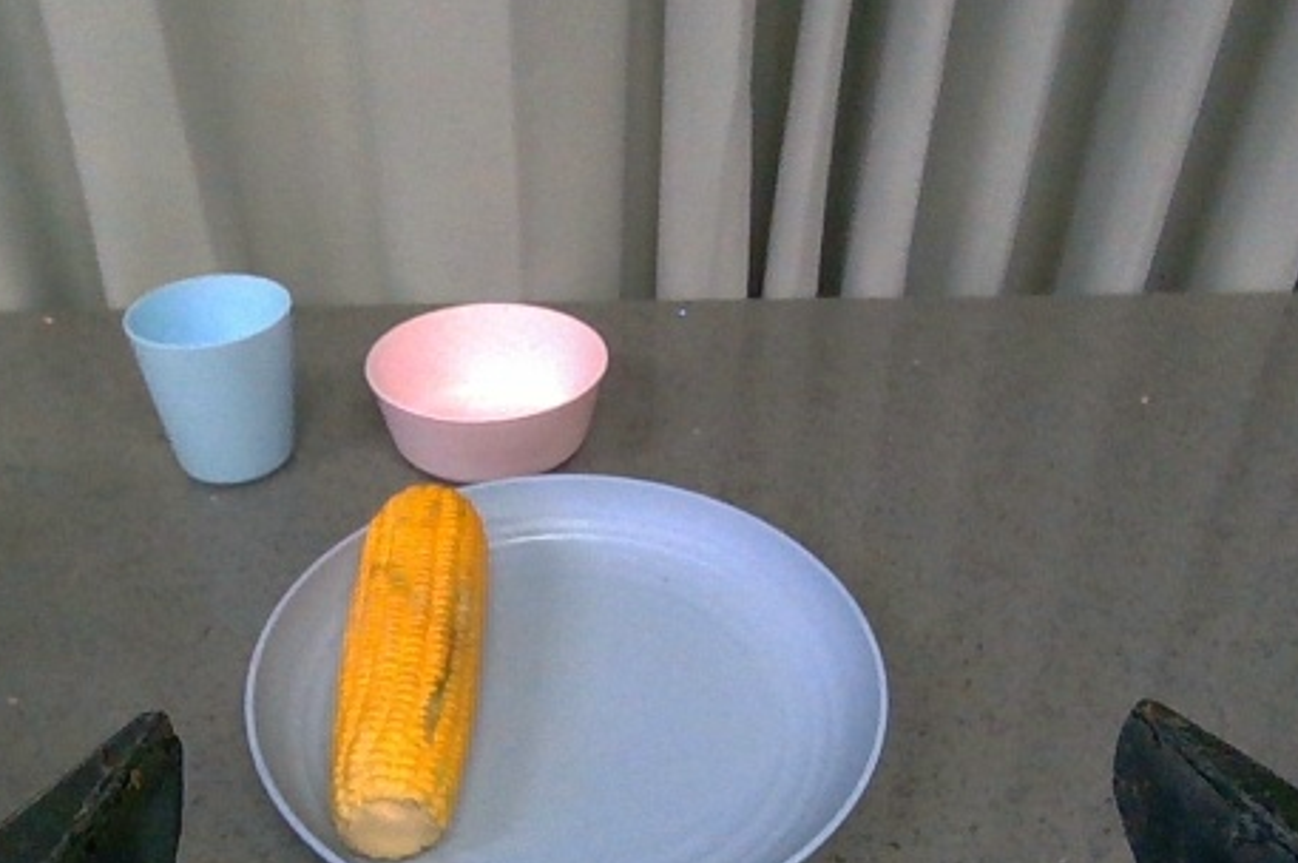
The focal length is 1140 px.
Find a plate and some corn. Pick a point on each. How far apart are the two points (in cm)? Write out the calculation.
Plate: pixel (697, 696), depth ≈ 41.7 cm
Corn: pixel (413, 668), depth ≈ 37.2 cm
Gap across the image ≈ 10.1 cm
Depth gap = 41.7 - 37.2 = 4.5 cm
Total distance = √(gap across the image² + depth gap²) = √(10.1² + 4.5²) = 11.1 cm
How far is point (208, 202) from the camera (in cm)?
67.1
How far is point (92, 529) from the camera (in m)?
0.519
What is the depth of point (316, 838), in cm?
34.1
